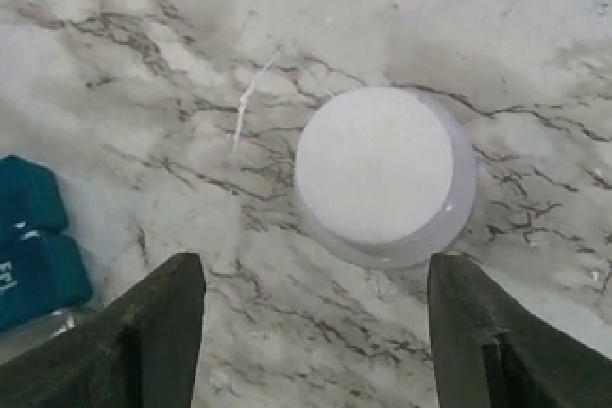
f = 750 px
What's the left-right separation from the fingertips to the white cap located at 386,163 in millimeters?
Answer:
right by 16 mm
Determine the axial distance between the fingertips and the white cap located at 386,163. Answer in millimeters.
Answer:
35 mm
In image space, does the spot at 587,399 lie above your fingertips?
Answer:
no
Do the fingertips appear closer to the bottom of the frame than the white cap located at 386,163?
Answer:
yes
